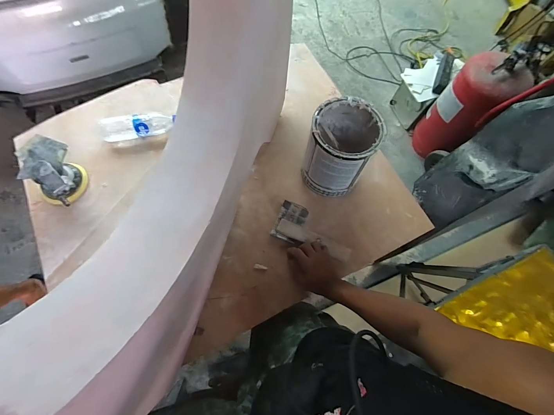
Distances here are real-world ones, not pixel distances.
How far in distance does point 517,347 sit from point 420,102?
157.1cm

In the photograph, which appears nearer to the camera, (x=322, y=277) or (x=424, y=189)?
(x=322, y=277)

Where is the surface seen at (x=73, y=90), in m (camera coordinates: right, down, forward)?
(-1.031, -0.592, 1.375)

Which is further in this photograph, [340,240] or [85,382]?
[340,240]

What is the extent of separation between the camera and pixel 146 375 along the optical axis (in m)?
0.41

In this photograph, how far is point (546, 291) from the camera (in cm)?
74.0

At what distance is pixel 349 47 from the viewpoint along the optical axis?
1.94 metres

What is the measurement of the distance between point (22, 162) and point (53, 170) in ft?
0.63

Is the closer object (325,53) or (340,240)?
(340,240)

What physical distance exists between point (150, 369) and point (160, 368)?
44 millimetres

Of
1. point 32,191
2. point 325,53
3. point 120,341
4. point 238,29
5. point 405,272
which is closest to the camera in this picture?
point 120,341

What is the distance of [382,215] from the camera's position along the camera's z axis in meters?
0.75

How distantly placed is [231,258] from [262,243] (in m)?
0.09

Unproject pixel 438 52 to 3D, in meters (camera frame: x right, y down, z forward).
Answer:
(1.137, -1.090, 1.905)

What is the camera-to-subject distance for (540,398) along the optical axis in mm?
184

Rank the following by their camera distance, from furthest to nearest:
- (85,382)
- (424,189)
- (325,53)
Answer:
(325,53), (424,189), (85,382)

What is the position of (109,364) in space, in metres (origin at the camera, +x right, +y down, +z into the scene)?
(-0.182, 0.170, 0.294)

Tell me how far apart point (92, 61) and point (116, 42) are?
0.479ft

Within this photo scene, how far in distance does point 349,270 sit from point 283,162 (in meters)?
0.35

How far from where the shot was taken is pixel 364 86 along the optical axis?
5.946 feet

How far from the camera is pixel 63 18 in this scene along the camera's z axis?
3.719 ft

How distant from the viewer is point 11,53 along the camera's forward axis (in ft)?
3.78

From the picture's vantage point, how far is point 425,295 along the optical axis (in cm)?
128.7
